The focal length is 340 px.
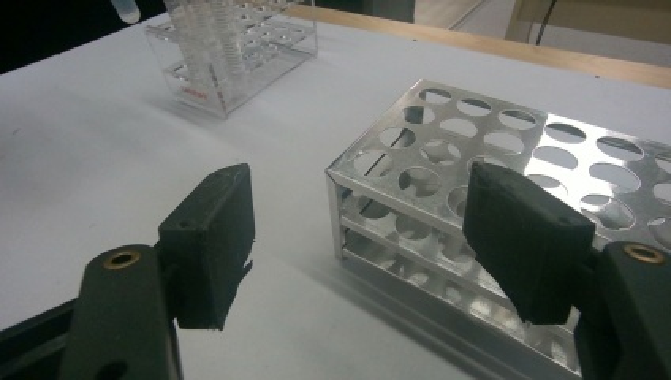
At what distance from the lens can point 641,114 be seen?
0.971 feet

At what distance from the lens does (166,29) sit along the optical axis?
0.313 m

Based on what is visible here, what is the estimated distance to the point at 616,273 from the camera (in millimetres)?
60

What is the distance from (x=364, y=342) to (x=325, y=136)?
0.176m

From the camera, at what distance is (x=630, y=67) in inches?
15.46

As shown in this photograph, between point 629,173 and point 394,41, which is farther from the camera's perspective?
point 394,41

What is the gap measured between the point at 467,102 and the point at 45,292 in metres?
0.277

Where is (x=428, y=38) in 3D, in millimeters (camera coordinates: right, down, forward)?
(130, -211, 473)

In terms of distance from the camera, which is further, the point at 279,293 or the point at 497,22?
the point at 497,22

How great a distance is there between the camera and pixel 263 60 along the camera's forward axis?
13.54 inches

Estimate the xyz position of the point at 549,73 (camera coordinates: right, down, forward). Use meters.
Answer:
(0.224, -0.122, 0.355)

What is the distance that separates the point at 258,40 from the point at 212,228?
12.61 inches

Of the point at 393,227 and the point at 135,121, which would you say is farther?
the point at 135,121

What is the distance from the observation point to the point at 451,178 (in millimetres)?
153

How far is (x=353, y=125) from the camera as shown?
308 millimetres

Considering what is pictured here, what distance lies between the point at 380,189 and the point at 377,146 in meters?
0.028

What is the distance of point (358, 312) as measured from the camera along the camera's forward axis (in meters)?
0.188

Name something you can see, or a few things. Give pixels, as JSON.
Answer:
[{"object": "metal rack", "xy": [504, 143]}]
